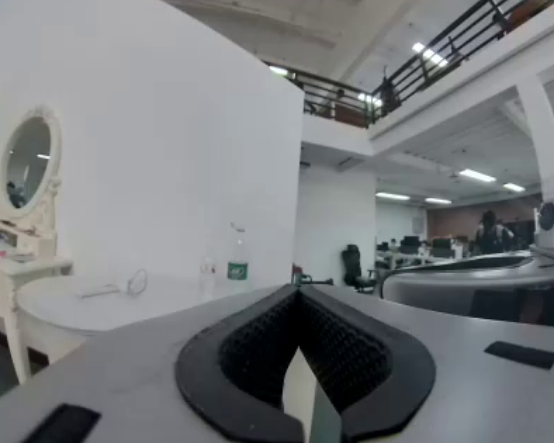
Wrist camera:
How far into the scene is the table at [113, 301], counting from the camera?
A: 0.66m B: 2.05m C: 1.17m D: 0.38m
-> A
How far into the scene is pixel [312, 104], counting from the camera?
A: 3.20m B: 1.54m C: 13.79m D: 6.65m
-> A
How far into the scene is pixel [304, 62], counting from the camera?
A: 2.40m B: 4.81m C: 9.63m D: 19.28m
-> B
How far into the scene is pixel [415, 145], counting from the camera?
A: 4.54m B: 2.56m
-> B
How far into the scene is pixel [329, 58], counting from the camera?
A: 6.61m B: 3.08m C: 9.68m D: 4.51m
-> D
How far into the scene is pixel [355, 277], counting from the camera?
A: 8.17m B: 1.01m C: 4.07m D: 2.02m
-> C
Give me the range from the camera to pixel [459, 159].
A: 1.00m B: 3.21m C: 2.18m D: 1.48m
-> B
